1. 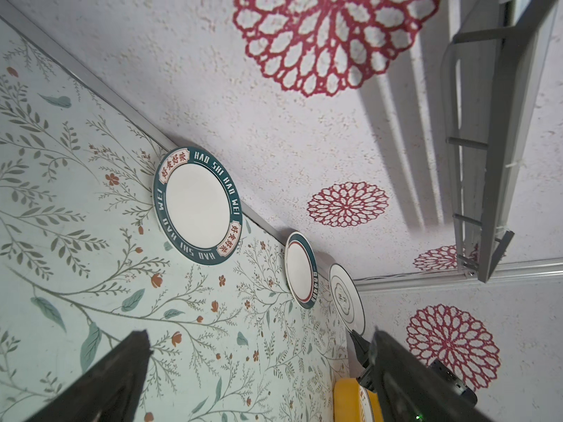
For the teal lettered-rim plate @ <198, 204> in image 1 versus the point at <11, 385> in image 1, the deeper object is the teal lettered-rim plate @ <198, 204> in image 1.
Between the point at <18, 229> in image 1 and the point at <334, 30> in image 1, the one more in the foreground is the point at <18, 229> in image 1.
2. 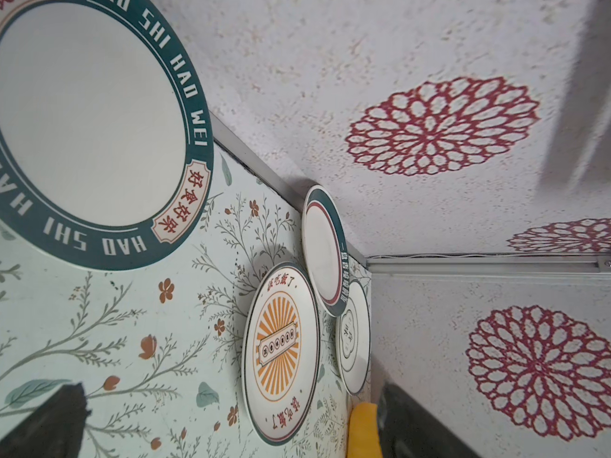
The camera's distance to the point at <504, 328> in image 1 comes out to 27 inches.
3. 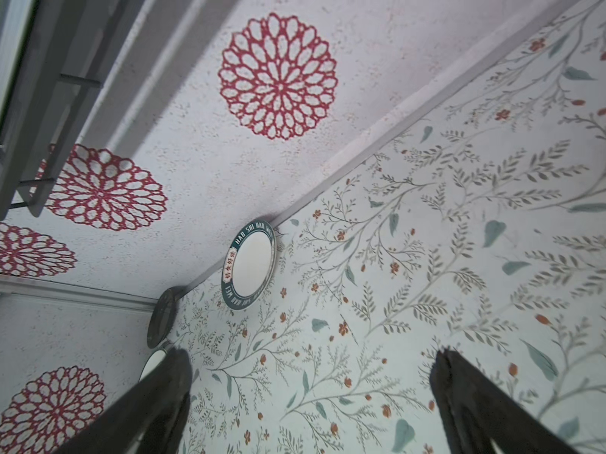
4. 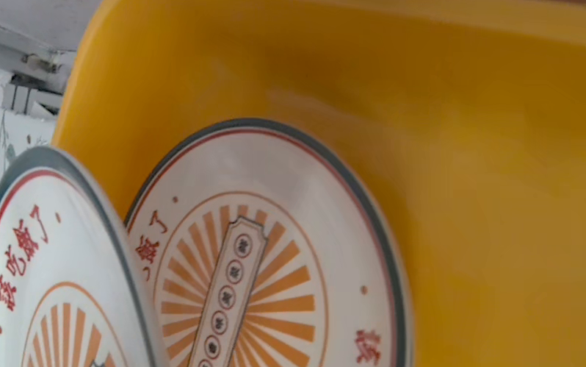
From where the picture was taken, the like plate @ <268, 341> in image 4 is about 8 inches away.
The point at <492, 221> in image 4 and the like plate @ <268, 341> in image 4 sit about 4 inches from each other.
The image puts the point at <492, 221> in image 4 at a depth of 8 inches.
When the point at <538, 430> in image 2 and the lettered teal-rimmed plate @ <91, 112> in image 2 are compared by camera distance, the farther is the point at <538, 430> in image 2.
